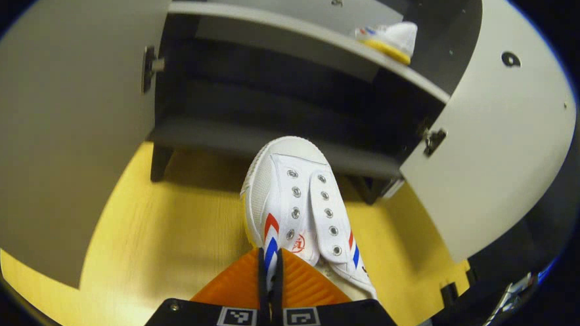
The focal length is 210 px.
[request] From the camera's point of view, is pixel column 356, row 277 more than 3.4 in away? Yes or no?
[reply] yes
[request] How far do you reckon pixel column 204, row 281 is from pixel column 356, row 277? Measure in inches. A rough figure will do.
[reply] 8
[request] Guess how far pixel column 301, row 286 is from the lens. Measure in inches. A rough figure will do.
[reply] 4
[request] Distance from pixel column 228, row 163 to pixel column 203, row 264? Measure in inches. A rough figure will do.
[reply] 9
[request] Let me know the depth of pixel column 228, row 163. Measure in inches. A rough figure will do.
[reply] 16
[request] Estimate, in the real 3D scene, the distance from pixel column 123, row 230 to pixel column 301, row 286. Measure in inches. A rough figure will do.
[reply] 11
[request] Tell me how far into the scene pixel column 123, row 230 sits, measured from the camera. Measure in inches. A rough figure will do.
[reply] 9
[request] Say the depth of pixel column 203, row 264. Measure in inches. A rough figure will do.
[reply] 9
